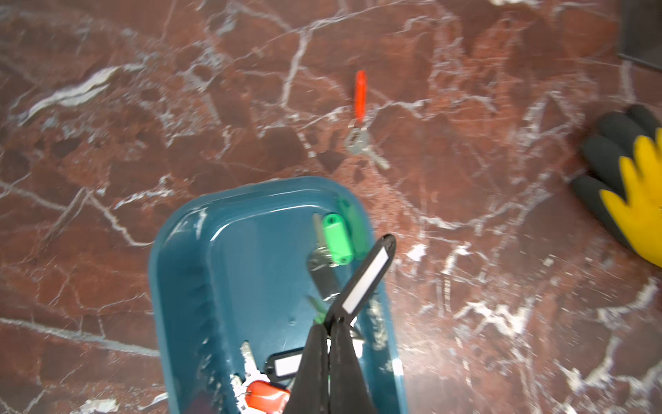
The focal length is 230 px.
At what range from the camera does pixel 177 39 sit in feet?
0.766

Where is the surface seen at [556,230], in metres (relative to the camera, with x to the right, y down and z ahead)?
(0.262, 0.027, 0.268)

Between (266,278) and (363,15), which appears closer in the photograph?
(266,278)

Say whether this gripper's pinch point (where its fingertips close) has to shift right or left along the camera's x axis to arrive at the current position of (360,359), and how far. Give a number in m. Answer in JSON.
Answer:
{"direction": "right", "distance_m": 0.031}

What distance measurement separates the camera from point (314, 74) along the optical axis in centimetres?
24.6

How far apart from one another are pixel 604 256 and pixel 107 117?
55.9 centimetres

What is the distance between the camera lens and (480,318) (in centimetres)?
25.5

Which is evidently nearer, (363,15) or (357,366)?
(357,366)

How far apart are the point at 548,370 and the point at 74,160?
536 millimetres

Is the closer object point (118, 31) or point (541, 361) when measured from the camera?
point (118, 31)

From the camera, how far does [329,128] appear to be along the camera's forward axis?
246mm

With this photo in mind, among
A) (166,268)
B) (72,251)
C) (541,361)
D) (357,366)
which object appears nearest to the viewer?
(357,366)

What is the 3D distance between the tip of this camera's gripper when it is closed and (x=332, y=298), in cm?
14.4

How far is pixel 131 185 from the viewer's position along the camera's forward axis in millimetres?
225

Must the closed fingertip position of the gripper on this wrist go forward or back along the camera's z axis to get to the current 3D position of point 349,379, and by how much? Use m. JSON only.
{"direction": "back", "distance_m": 0.030}

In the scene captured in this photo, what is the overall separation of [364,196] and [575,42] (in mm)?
312

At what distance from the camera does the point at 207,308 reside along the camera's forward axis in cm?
21.5

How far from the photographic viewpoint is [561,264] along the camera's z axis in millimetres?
267

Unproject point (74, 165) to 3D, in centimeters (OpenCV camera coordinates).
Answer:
(-24.3, -3.6, 22.1)

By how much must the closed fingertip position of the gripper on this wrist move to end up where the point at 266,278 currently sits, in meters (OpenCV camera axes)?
(-0.063, 0.017, 0.136)

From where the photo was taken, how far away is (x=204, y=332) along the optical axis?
206 millimetres

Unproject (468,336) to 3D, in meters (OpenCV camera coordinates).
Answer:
(0.152, 0.133, 0.253)

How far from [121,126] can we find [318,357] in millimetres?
277

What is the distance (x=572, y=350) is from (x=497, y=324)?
0.317 feet

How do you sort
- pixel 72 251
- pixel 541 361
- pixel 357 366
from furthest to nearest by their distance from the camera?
pixel 541 361 → pixel 72 251 → pixel 357 366

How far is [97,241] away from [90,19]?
20.3 cm

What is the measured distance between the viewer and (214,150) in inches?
9.20
